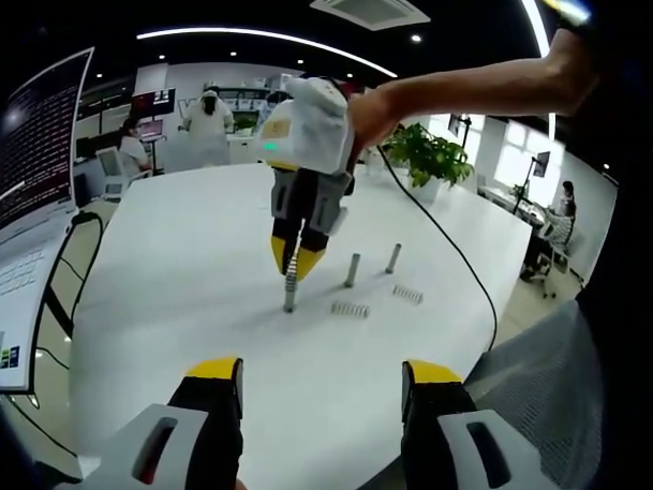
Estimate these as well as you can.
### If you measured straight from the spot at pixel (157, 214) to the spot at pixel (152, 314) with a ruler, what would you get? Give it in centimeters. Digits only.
37.5

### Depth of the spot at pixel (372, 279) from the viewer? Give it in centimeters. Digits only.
38.8

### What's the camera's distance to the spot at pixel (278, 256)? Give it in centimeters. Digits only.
25.7

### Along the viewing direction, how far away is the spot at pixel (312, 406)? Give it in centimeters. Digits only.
18.5

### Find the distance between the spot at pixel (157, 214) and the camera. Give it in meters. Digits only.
0.485

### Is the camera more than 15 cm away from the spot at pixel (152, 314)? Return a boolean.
True

